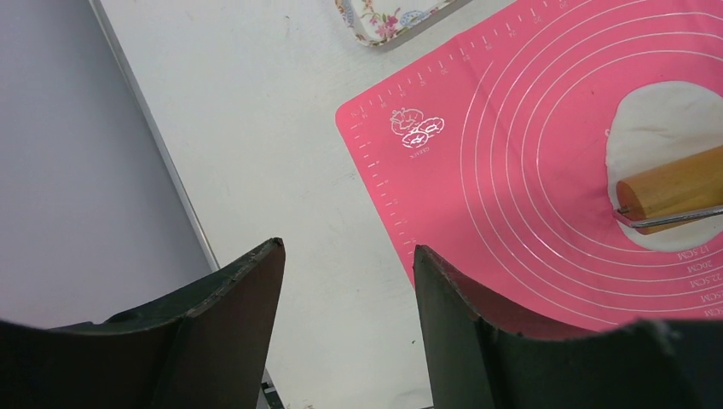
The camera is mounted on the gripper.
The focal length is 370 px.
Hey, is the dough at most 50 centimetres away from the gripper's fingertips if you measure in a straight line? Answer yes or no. Yes.
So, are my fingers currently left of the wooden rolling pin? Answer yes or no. Yes.
